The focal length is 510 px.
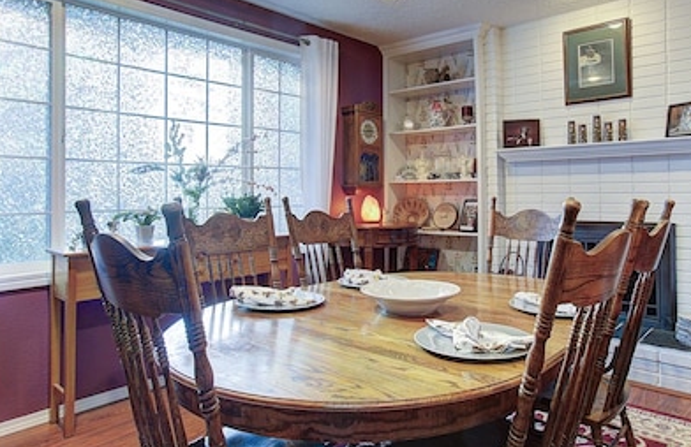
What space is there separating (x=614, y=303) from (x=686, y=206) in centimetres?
252

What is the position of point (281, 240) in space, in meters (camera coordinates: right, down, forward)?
(-0.41, 0.10, 3.42)

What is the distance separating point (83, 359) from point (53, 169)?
1.02 metres

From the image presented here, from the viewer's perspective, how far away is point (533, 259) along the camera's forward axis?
8.59ft

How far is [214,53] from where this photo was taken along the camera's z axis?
11.3 ft

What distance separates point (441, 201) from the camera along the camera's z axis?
14.7 feet

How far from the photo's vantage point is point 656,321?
3.24 meters

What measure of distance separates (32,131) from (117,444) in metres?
1.60

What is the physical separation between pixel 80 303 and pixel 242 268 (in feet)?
3.70

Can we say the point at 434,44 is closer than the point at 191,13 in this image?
No

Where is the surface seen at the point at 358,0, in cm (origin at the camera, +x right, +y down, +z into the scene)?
(10, -154, 341)

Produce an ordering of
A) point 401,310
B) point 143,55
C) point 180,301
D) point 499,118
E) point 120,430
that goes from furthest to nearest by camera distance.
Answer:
point 499,118, point 143,55, point 120,430, point 401,310, point 180,301

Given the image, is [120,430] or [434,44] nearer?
[120,430]

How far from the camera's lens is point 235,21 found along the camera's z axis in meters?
3.41

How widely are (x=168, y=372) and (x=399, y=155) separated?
3853 millimetres

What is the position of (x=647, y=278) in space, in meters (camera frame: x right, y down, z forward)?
(0.92, 0.17, 1.51)

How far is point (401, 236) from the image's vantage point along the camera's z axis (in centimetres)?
417

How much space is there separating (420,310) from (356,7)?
8.70 ft

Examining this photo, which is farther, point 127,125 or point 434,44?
point 434,44

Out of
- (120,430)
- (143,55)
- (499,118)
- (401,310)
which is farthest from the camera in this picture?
(499,118)

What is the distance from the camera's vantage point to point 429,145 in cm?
462

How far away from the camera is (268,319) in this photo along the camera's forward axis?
170 centimetres

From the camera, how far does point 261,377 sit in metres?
1.18
